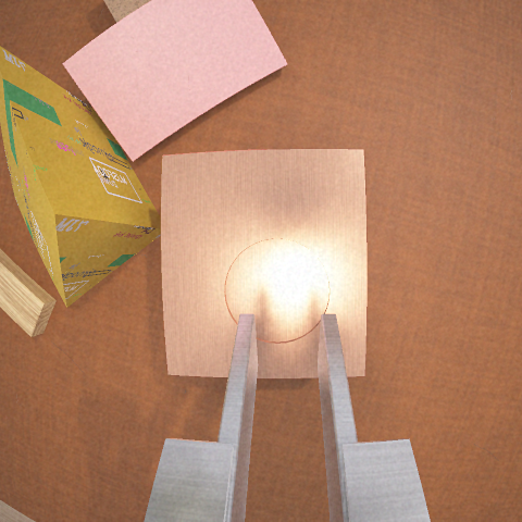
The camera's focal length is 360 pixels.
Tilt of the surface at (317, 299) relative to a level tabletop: 0 deg
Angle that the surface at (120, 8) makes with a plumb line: 90 deg
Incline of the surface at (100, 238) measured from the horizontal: 90 deg
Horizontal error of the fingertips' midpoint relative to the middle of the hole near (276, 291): 0.5 inches
